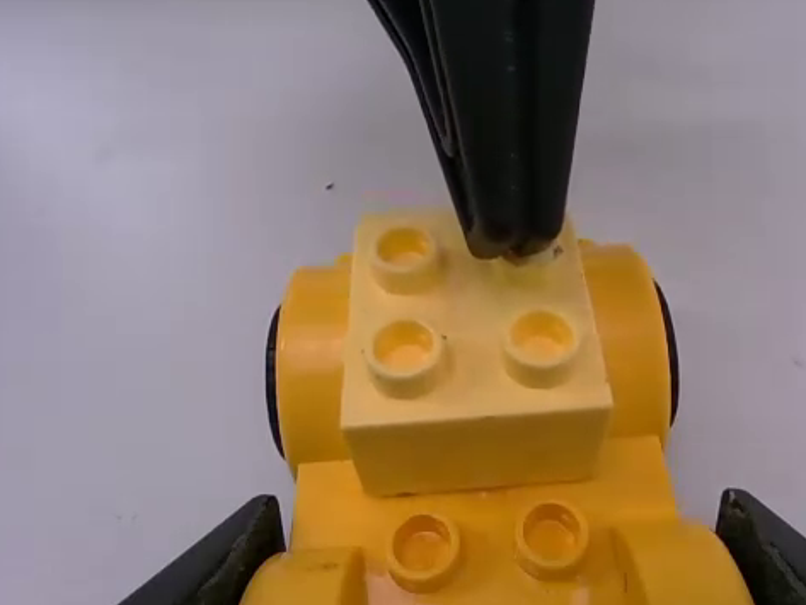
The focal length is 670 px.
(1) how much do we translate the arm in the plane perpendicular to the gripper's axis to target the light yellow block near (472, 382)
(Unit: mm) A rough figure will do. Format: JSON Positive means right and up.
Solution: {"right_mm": -4, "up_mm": 27}
